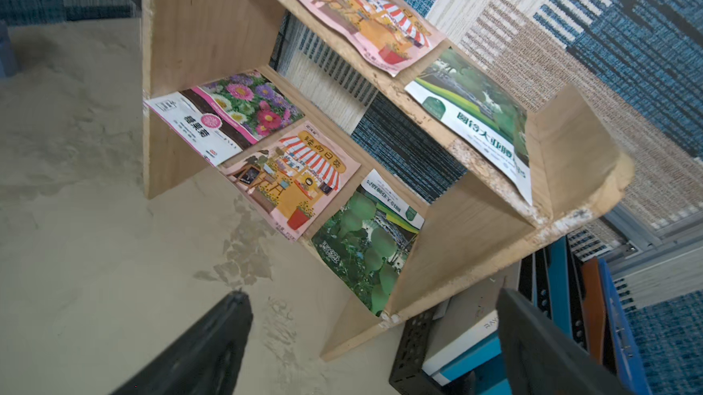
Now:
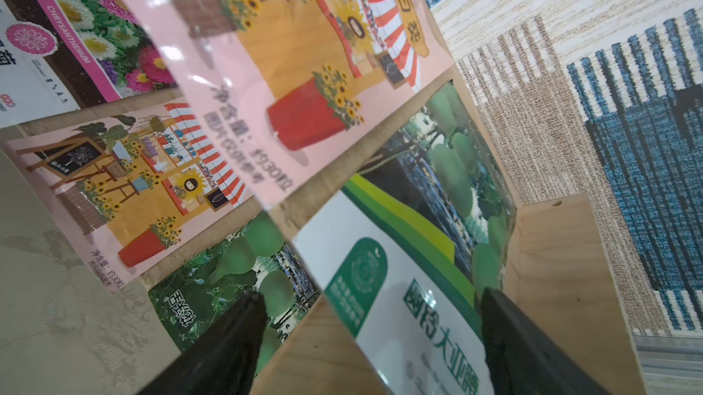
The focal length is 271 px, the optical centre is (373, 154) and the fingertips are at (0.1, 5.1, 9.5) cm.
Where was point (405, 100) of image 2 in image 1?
[426, 52]
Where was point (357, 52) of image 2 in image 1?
[397, 36]
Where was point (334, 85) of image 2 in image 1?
[394, 47]
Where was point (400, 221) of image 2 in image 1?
[446, 94]
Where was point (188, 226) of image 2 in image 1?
[316, 205]
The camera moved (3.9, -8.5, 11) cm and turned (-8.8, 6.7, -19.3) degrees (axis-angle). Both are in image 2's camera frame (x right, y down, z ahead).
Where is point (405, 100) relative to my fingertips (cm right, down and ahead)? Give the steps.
Match in image 1: (426, 52)
Lens distortion: small, but non-square pixels can throw off triangulation
Depth ≈ 13.7 cm
Right of the camera ≈ 1.6 cm
Down from the camera ≈ -2.5 cm
From the fingertips = (right, down, depth) - fingertips = (1.6, -2.5, 13.7) - (0.1, 5.1, 9.5) = (1.5, -7.6, 4.2) cm
Would the fingertips close on that exact spot? no
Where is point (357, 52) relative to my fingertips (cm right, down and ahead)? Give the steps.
Match in image 1: (397, 36)
Lens distortion: small, but non-square pixels can throw off triangulation
Depth ≈ 11.8 cm
Right of the camera ≈ -0.7 cm
Down from the camera ≈ -4.1 cm
From the fingertips = (right, down, depth) - fingertips = (-0.7, -4.1, 11.8) - (0.1, 5.1, 9.5) = (-0.8, -9.2, 2.3) cm
Would the fingertips close on that exact spot? no
